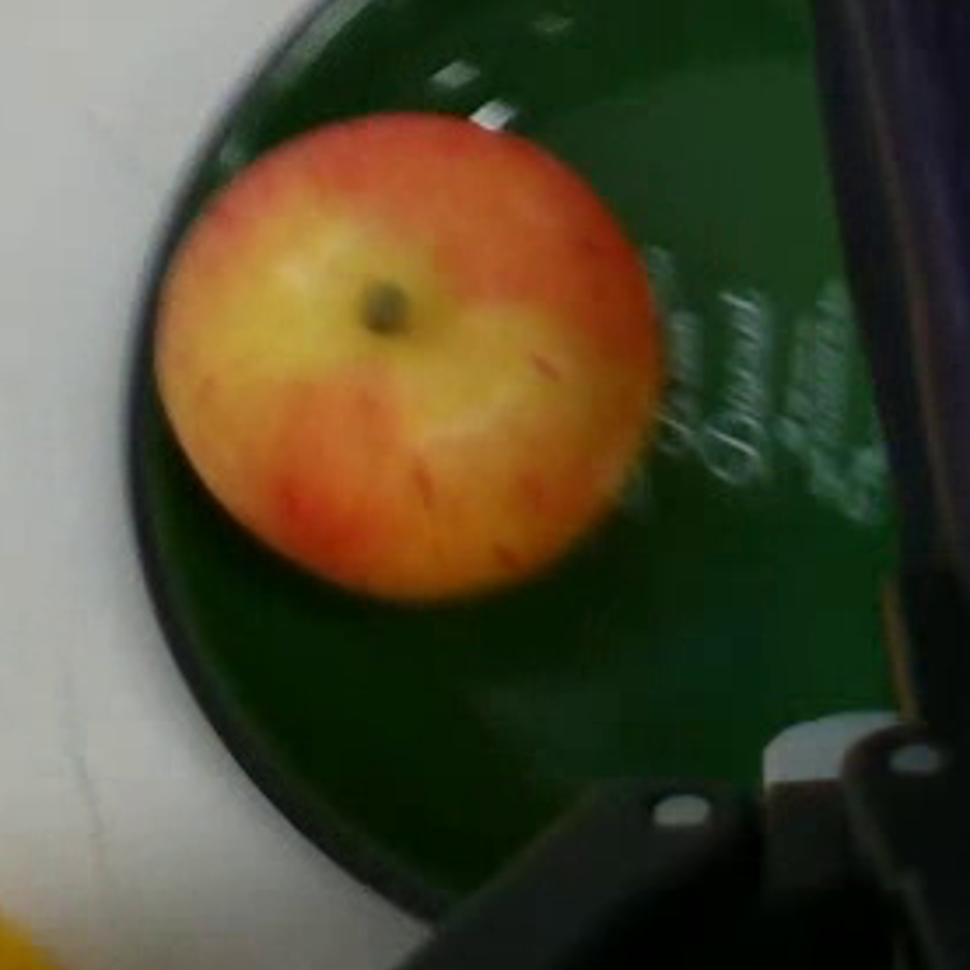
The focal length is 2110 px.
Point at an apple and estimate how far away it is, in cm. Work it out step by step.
Pixel: (404, 320)
Endpoints: (234, 175), (591, 531)
Size in the image = sqrt((591 - 234)**2 + (531 - 175)**2) = 504 px
Real size ~ 8.5 cm
Distance from the camera = focal length * real size / size in the image = 2110 * 8.5 / 504 = 35.6 cm
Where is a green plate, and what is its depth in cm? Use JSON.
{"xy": [607, 1], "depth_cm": 42.3}
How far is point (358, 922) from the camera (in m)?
0.38
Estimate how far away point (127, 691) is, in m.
0.40
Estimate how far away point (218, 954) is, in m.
0.38
